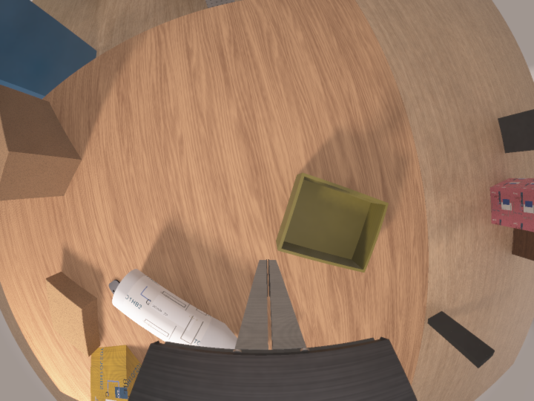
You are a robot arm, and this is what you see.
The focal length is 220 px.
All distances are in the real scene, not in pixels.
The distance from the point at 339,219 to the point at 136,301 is 25.0 cm.
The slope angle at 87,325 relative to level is 90°.
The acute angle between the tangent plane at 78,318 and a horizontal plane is 1°.
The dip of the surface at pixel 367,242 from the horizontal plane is 90°.
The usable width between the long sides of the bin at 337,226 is 7.3 cm.
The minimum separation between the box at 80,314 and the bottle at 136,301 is 8.5 cm.
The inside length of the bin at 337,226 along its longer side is 9.3 cm.
